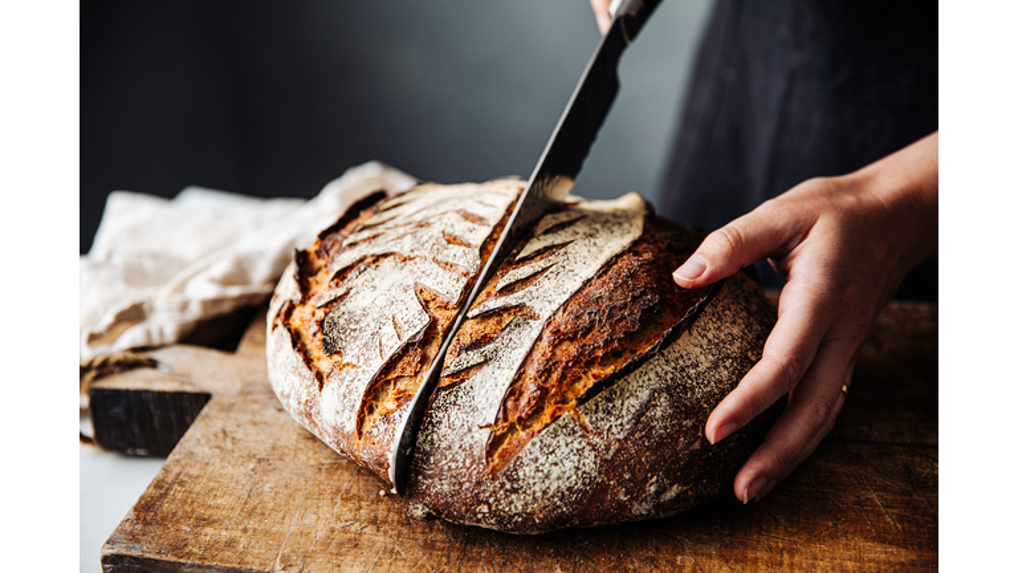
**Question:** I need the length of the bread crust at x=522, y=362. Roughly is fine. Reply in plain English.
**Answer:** Roughly 10 in at its longest.

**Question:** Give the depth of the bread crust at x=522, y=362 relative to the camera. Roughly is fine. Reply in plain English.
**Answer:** Approximately 15 in.

